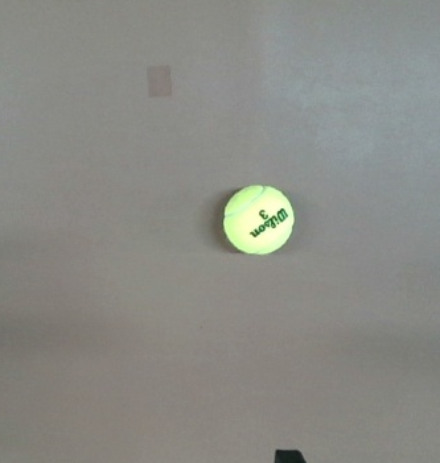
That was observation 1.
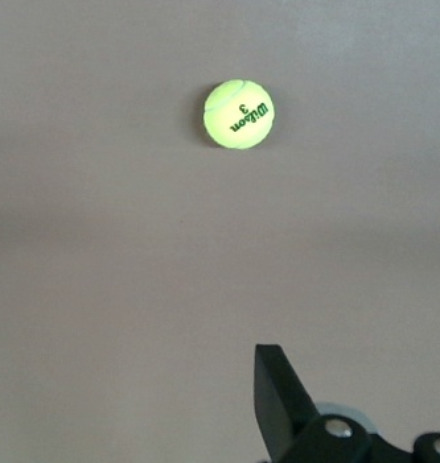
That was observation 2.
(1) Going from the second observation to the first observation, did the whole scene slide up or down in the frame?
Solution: down
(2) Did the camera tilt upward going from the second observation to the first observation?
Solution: yes
